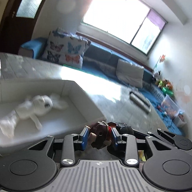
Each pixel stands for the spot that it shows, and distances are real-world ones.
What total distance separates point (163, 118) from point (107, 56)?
1415mm

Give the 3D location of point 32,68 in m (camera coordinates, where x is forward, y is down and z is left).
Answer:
(0.439, -0.132, 0.297)

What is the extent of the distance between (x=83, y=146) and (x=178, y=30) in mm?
3240

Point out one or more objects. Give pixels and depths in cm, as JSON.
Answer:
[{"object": "quilted table", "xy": [114, 106], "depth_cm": 47.9}, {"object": "white plush rabbit", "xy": [31, 108], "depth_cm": 23.1}, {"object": "white box", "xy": [75, 88], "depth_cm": 36.7}]

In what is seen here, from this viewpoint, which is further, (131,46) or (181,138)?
(131,46)

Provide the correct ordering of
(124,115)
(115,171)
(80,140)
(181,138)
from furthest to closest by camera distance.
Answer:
(124,115), (181,138), (80,140), (115,171)

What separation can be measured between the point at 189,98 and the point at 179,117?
471 mm

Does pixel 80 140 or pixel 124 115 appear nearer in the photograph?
pixel 80 140

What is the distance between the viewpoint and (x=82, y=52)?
1.573 m

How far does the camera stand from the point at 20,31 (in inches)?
57.96

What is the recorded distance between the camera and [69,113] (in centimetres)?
33.0

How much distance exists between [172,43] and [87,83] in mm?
2730

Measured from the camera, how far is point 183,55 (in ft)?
5.588

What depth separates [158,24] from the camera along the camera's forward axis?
2.250m

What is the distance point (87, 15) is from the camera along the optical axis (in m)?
2.095

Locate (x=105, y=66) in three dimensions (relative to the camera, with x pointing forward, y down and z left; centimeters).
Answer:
(194.1, -53.6, -17.5)

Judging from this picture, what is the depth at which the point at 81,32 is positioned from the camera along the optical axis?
2.159 meters

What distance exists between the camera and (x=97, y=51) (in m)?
1.809
